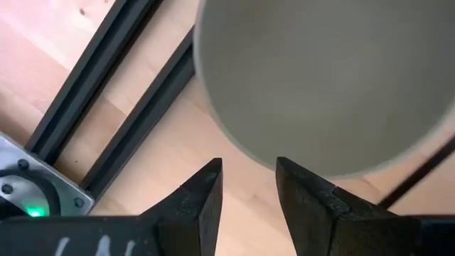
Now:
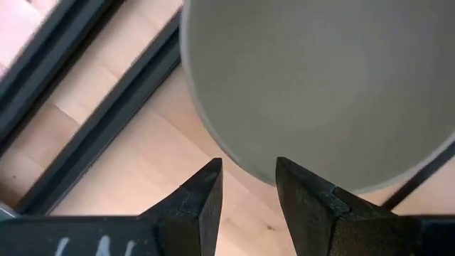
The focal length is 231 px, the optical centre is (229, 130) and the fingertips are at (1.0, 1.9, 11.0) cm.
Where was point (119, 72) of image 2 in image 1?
[157, 68]
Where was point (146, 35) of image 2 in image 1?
[178, 34]
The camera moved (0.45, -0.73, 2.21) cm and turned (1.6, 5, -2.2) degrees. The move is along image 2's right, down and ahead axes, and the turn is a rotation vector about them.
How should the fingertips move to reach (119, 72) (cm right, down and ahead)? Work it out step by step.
In image 1: (157, 68)
Lens distortion: small
Corrected for the turn = (157, 68) rotated by (-1.6, -5, 2.2) degrees = (137, 70)
Disparity in x = 137 - 119 = 18 px
Pixels from centre = 137 - 229 = -92 px
Depth = (focal length * move right - pixels from centre * move ahead) / disparity = (231 * 0.45 - (-92) * 2.21) / 18 = (103.95 - (-203.32)) / 18 = 307.27 / 18 = 17.1 cm
Right of the camera = (x - centre x) * depth / focal length = (119 - 229) * 17.1 / 231 = -8.1 cm
Down from the camera = (y - centre y) * depth / focal length = (72 - 130) * 17.1 / 231 = -4.3 cm
Offset = (right, down, depth) - fingertips = (-8.1, -4.3, 17.1) - (1.0, 1.9, 11.0) = (-9.1, -6.2, 6.1) cm
Would the fingertips close on that exact spot? no
